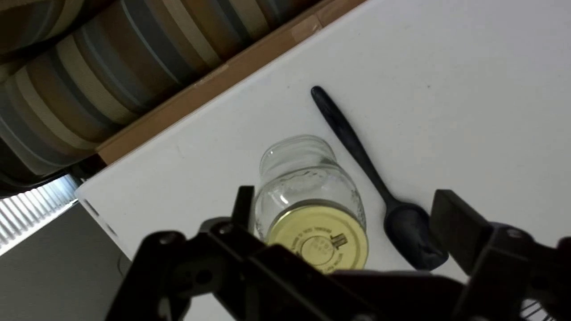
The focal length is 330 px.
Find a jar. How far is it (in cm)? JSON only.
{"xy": [308, 208], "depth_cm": 20.5}
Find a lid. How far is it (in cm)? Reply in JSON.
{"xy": [316, 228], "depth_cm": 20.5}
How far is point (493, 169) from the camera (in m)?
0.38
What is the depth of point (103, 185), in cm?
38.5
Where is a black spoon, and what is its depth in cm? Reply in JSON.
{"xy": [417, 245], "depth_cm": 37.1}
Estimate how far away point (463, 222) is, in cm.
13.4
